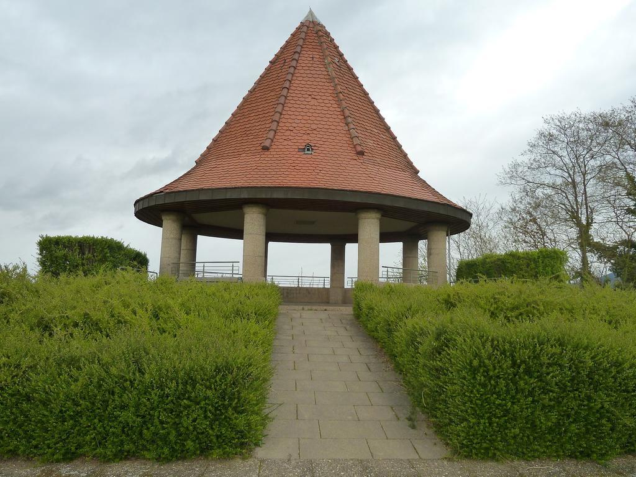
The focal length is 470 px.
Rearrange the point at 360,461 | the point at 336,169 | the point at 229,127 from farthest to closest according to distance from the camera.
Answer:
the point at 229,127
the point at 336,169
the point at 360,461

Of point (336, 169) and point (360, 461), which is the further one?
point (336, 169)

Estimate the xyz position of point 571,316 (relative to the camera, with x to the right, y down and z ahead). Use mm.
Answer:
(3577, 1102, 6633)

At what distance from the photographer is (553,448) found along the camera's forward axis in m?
4.29

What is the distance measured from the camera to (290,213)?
17.3 m

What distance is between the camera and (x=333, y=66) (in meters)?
19.6

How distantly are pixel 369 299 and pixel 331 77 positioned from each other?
1233cm

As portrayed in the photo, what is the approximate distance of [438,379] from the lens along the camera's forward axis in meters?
4.73

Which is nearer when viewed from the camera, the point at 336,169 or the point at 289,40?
the point at 336,169

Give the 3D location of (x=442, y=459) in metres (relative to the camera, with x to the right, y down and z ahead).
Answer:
(1.15, 2.05, 4.35)

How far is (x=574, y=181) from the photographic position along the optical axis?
23.6 m

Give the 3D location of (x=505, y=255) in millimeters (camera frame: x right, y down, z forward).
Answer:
(5823, 531, 14594)

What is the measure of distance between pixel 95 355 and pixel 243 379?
140 centimetres

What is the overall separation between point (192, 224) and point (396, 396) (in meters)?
15.5

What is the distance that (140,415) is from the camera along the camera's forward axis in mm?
3986

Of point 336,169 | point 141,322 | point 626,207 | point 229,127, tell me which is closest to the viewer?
point 141,322

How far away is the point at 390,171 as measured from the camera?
1669cm

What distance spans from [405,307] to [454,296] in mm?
1012

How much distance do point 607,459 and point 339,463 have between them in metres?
2.47

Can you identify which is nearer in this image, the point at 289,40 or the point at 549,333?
the point at 549,333

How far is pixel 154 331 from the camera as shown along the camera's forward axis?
5.93 m

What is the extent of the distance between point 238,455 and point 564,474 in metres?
2.88

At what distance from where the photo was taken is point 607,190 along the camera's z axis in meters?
22.2
